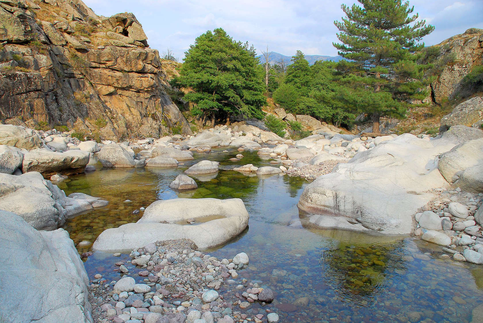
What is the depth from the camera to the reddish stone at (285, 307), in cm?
491.4
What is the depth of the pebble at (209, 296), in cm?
494.9
